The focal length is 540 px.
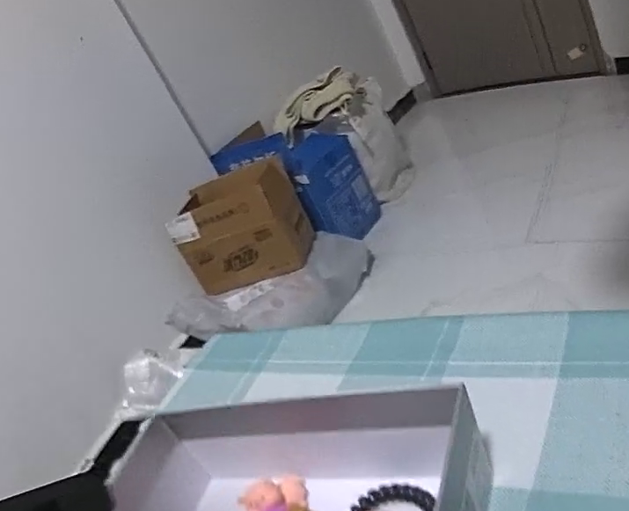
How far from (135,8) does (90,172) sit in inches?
19.38

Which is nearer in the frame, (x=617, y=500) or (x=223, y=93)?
(x=617, y=500)

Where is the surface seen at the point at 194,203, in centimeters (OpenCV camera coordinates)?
(-28.6, -13.4, 130.0)

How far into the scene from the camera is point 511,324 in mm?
324

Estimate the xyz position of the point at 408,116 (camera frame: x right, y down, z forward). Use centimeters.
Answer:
(41.1, -65.0, 241.0)

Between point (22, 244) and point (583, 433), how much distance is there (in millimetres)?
1059

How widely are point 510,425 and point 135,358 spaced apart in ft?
3.336

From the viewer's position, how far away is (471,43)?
2.282 metres

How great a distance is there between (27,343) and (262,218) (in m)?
0.549

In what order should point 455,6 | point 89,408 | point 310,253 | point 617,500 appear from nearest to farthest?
1. point 617,500
2. point 89,408
3. point 310,253
4. point 455,6

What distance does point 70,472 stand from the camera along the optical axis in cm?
99.8

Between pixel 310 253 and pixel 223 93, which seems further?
pixel 223 93

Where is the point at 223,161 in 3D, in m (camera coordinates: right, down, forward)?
(-0.237, -0.258, 1.428)

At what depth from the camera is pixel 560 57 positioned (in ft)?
6.918

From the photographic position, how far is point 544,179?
1397 mm

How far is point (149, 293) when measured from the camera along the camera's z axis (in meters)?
1.232

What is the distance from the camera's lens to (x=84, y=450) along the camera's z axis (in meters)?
1.037

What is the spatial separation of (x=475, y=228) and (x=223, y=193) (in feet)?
1.987

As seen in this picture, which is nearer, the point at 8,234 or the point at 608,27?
the point at 8,234

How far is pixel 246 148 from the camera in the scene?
54.18 inches

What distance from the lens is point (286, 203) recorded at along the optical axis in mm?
1215

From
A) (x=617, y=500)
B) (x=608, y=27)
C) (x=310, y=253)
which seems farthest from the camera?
(x=608, y=27)

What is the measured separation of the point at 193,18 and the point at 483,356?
4.716ft
